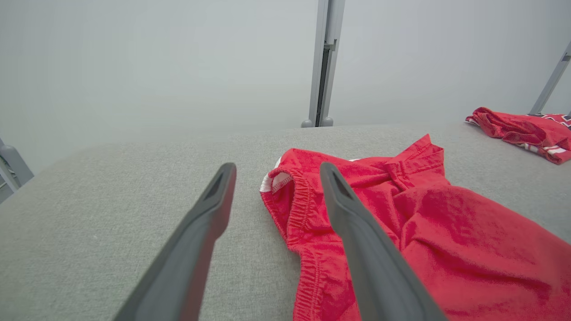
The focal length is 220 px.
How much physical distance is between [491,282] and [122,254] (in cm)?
33.0

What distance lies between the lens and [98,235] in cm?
22.6

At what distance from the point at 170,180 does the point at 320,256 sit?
0.789 ft

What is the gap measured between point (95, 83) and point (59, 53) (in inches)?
4.34

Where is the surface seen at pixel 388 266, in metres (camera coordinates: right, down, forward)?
(0.029, 0.030, 0.060)

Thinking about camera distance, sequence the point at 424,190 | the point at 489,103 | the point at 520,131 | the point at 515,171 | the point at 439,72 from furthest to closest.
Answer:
the point at 489,103
the point at 439,72
the point at 520,131
the point at 515,171
the point at 424,190

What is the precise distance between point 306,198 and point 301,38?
0.633 meters

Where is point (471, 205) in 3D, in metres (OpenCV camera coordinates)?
(0.175, 0.042, 0.200)

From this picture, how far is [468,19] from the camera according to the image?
72.7cm

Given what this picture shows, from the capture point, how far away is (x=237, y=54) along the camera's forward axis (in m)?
0.684

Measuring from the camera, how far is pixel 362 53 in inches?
29.22

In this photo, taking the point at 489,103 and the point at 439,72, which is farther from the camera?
the point at 489,103

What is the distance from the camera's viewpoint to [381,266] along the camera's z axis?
0.061 m

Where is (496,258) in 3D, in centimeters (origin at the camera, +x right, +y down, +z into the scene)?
(17.6, 8.1, 17.2)

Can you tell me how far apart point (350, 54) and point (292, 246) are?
73.0 cm

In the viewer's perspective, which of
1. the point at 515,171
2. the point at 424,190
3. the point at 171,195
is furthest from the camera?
the point at 515,171

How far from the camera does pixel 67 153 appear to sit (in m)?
0.754

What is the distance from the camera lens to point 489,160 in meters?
0.358

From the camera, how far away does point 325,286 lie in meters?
0.159

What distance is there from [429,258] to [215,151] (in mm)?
338

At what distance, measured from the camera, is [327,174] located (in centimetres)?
9.8

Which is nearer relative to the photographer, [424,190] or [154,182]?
[424,190]

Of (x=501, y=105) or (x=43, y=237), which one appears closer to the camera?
(x=43, y=237)
